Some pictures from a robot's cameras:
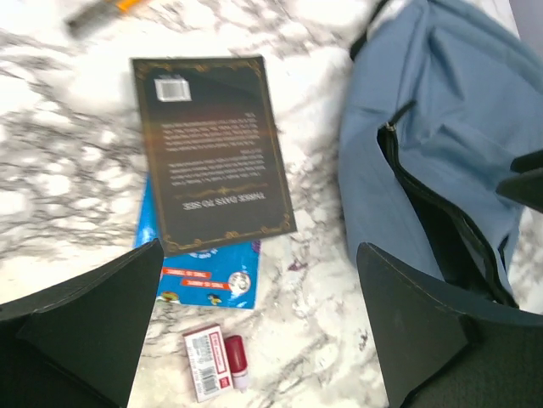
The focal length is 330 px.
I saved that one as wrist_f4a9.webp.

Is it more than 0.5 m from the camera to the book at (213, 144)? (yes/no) no
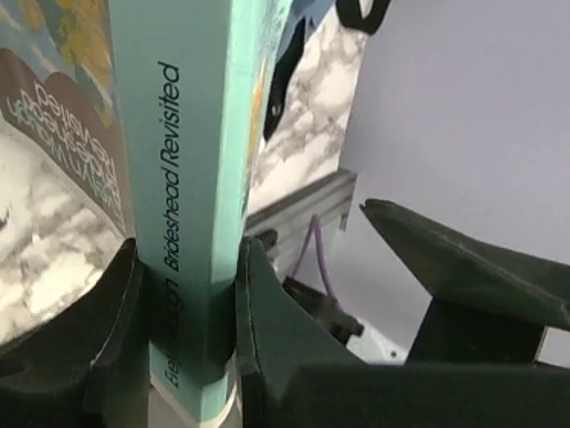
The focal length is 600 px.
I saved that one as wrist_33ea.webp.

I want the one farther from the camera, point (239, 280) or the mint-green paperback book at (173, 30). point (239, 280)
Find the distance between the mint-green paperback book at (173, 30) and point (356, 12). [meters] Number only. 0.615
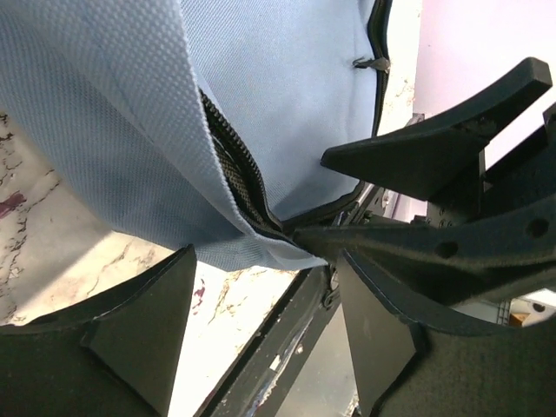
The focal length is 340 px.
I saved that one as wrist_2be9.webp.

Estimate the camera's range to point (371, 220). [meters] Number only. 0.476
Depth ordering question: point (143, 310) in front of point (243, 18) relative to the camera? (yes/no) yes
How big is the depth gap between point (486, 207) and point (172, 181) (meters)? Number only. 0.025
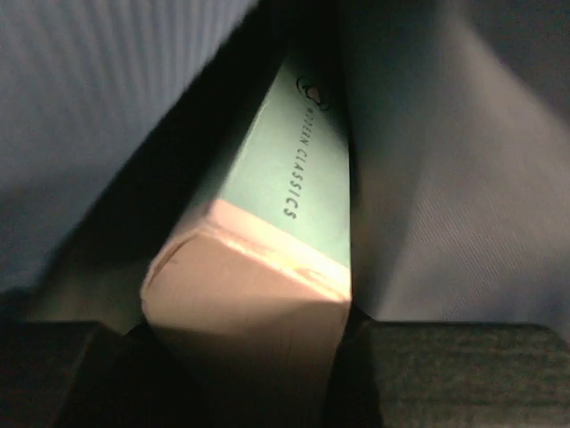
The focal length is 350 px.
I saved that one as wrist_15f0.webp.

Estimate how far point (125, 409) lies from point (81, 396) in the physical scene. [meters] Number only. 0.004
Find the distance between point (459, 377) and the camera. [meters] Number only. 0.030
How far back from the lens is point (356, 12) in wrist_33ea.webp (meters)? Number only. 0.653
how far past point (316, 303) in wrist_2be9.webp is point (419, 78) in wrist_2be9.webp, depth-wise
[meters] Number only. 0.187
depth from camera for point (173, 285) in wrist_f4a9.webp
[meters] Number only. 0.332
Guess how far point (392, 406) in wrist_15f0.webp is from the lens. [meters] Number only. 0.028
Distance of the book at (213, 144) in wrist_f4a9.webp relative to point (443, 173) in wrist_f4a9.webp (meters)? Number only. 0.316
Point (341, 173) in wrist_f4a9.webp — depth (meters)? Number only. 0.397
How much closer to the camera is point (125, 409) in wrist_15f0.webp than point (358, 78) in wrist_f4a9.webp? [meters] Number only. 0.385
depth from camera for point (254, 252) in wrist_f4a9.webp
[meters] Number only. 0.364
